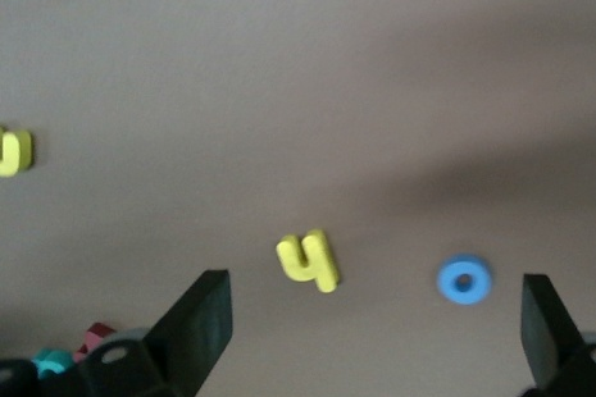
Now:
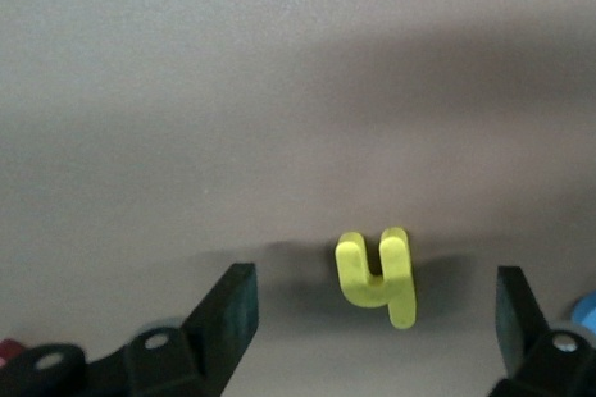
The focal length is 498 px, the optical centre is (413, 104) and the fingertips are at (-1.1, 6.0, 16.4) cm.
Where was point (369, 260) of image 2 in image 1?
[300, 251]
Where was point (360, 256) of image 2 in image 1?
[293, 249]
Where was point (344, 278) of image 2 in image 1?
[285, 264]
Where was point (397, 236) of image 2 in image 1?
[315, 235]
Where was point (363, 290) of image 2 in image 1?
[298, 270]
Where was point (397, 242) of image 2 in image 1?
[315, 239]
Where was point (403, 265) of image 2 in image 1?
[321, 253]
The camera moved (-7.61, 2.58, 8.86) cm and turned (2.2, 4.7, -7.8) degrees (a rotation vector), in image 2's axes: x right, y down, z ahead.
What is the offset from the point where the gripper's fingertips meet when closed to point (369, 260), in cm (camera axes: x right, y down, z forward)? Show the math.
Same point in image 1: (300, 251)
Lens distortion: small
With the camera's turn undone = (300, 251) rotated by (-2.2, -4.7, 7.8) degrees = (233, 256)
Shift in x = 233 - 369 = -136 px
Pixels from centre = 233 - 413 = -180 px
Depth = (focal length × move right - pixels from centre × move ahead) / shift = (498 × (-7.61) - (-180) × 8.86) / (-136) = (-3789.78 - (-1594.8)) / (-136) = -2194.98 / (-136) = 16.1 cm
Right of the camera = (x - centre x) × depth / focal length = (369 - 413) × 16.1 / 498 = -1.4 cm
Down from the camera = (y - centre y) × depth / focal length = (260 - 104) × 16.1 / 498 = 5.0 cm
Offset = (right, down, depth) - fingertips = (-1.4, 5.0, 16.1) - (-1.1, 6.0, 16.4) = (-0.3, -1.0, -0.3) cm
Between the fingers? yes
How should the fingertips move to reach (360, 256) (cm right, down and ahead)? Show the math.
Same point in image 1: (293, 249)
Lens distortion: small
With the camera's turn undone = (293, 249) rotated by (-2.2, -4.7, 7.8) degrees = (226, 253)
Shift in x = 226 - 360 = -134 px
Pixels from centre = 226 - 413 = -187 px
Depth = (focal length × move right - pixels from centre × move ahead) / shift = (498 × (-7.61) - (-187) × 8.86) / (-134) = (-3789.78 - (-1656.82)) / (-134) = -2132.96 / (-134) = 15.9 cm
Right of the camera = (x - centre x) × depth / focal length = (360 - 413) × 15.9 / 498 = -1.7 cm
Down from the camera = (y - centre y) × depth / focal length = (256 - 104) × 15.9 / 498 = 4.9 cm
Offset = (right, down, depth) - fingertips = (-1.7, 4.9, 15.9) - (-1.1, 6.0, 16.4) = (-0.6, -1.1, -0.5) cm
Between the fingers? maybe
